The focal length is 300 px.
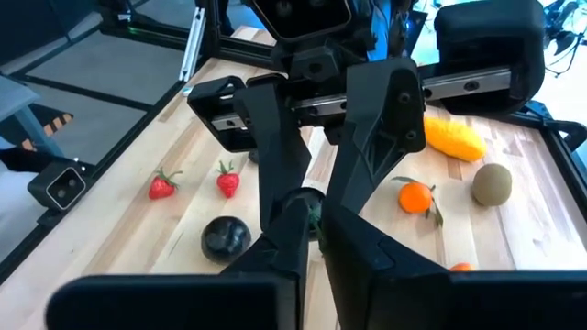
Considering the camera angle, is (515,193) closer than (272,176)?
No

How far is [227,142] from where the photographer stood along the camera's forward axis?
0.221 meters

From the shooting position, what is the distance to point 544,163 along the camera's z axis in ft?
1.784

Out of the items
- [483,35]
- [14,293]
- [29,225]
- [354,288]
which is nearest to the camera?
[354,288]

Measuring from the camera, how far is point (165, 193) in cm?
41.0

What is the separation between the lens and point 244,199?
0.428m

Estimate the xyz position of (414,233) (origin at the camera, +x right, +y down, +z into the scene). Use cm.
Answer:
(17.1, 9.7, 41.6)

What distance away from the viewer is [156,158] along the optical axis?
0.463 m

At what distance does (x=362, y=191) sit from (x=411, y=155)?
1.431 feet

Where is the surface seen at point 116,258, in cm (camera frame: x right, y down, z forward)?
(-20.9, 11.2, 35.3)

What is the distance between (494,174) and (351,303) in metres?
0.475

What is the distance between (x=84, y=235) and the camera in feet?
1.207

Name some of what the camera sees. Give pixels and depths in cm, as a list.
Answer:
- small orange [417, 195]: 42.1 cm

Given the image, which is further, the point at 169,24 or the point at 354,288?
the point at 169,24

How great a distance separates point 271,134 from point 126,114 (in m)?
1.917

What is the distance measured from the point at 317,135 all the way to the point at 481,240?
0.298 meters

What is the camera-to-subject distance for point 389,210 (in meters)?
0.439

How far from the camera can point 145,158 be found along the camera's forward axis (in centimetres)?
46.1
